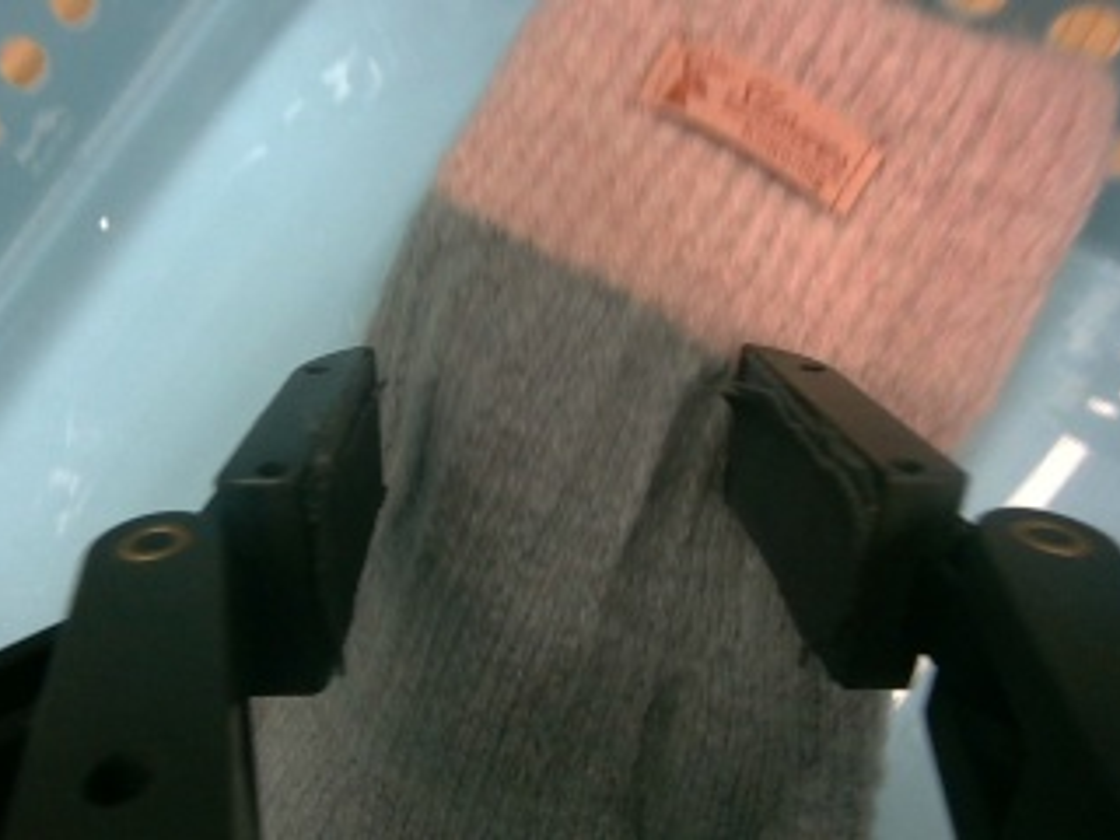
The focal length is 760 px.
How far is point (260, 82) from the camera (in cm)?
15.5
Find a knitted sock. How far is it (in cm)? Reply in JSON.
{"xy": [582, 694], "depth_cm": 11.0}
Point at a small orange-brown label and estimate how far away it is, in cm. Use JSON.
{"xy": [705, 89], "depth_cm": 11.9}
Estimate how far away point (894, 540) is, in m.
0.074
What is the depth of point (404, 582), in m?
0.118
